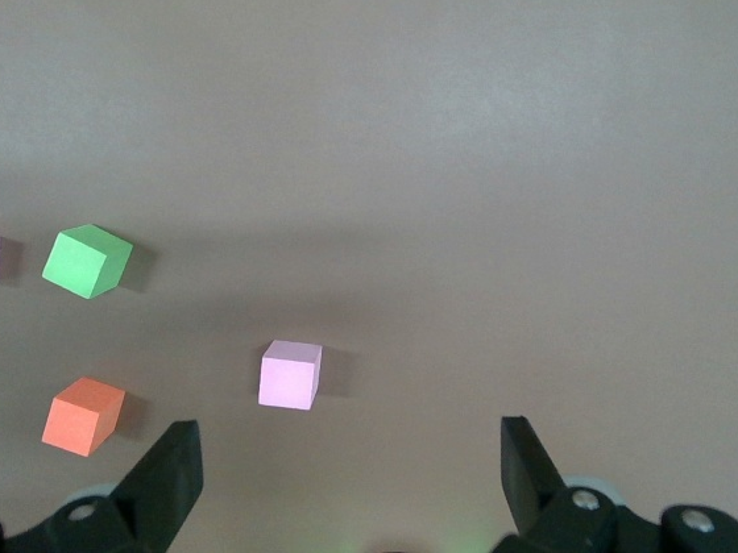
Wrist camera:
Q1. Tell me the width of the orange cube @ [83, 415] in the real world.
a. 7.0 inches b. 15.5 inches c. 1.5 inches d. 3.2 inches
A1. d

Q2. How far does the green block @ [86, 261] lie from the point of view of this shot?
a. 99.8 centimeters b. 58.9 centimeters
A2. b

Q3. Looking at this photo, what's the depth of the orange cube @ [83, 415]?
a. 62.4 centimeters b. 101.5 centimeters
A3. a

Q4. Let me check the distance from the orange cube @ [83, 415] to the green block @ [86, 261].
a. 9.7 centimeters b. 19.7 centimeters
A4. b

